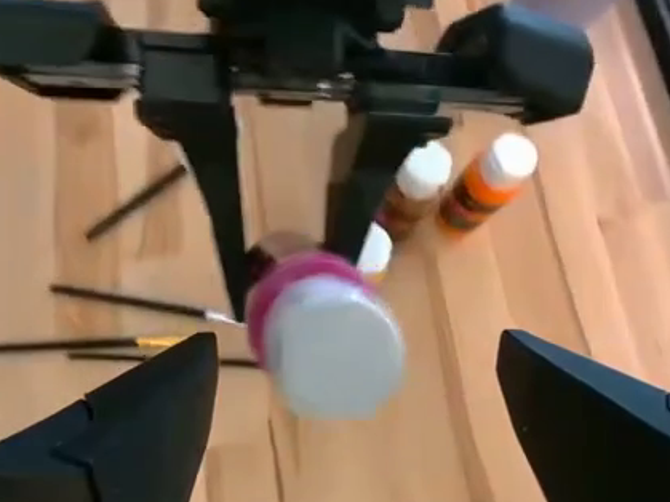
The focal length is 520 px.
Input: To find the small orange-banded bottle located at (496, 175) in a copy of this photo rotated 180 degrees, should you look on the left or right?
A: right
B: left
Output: B
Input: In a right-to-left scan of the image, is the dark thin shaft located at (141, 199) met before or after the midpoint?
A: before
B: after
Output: B
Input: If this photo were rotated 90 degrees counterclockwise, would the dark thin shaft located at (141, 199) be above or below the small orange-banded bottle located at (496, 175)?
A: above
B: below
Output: B
